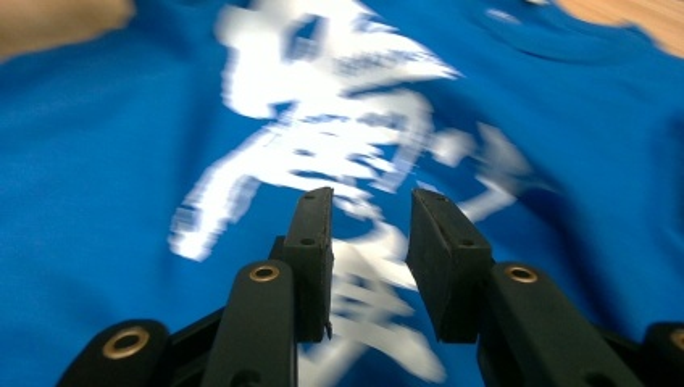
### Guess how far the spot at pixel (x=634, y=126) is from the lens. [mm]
Depth: 175 mm.

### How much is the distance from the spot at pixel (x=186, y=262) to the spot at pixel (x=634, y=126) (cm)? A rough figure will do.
About 21 cm.

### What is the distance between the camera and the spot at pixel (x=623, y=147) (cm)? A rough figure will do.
Close to 17 cm.

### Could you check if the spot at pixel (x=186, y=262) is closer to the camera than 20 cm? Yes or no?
yes

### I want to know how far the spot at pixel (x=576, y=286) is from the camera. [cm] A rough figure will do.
That's 12 cm.

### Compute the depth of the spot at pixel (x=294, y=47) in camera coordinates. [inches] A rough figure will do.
It's about 7 in away.

